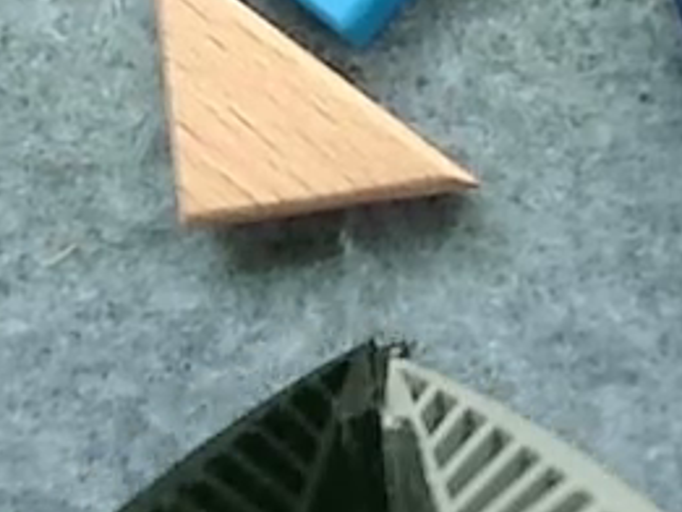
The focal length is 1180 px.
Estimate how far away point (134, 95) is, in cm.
14.7
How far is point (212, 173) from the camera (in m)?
0.135
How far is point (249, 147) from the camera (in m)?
0.134
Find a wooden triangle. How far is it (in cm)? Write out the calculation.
Pixel: (265, 103)
Edges: (195, 221), (317, 57)
Size in pixels = √((317 − 195)² + (221 − 57)²) = 204 px
True size ≈ 2.3 cm
Depth = focal length × true size ÷ size in pixels = 1180 × 2.3 ÷ 204 = 13.3 cm
